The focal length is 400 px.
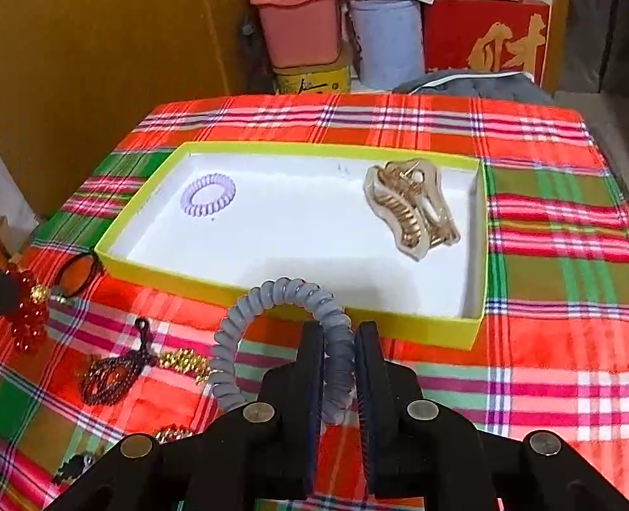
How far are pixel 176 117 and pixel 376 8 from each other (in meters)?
0.664

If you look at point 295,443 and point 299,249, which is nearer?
point 295,443

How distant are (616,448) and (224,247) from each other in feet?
1.006

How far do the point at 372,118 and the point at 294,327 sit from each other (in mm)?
262

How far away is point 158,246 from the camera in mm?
317

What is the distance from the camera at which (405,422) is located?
0.072m

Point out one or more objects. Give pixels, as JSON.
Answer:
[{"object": "gold chain", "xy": [185, 360]}, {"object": "dark bead bracelet", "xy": [112, 372]}, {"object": "grey coil hair tie", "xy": [234, 318]}]

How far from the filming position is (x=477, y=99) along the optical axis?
0.412 meters

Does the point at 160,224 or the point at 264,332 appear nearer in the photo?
the point at 264,332

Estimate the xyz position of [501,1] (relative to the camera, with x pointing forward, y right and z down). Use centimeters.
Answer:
(85.5, 51.8, -71.0)

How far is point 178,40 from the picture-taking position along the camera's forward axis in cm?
67.9

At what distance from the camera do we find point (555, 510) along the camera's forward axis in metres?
0.045

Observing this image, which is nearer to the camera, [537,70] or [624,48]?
[537,70]

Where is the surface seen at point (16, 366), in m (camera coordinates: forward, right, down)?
(0.253, -0.249, 0.095)

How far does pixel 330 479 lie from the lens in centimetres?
18.4

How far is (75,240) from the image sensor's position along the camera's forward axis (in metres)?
0.345

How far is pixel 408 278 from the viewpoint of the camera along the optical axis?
0.263 m

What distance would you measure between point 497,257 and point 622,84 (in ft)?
6.105
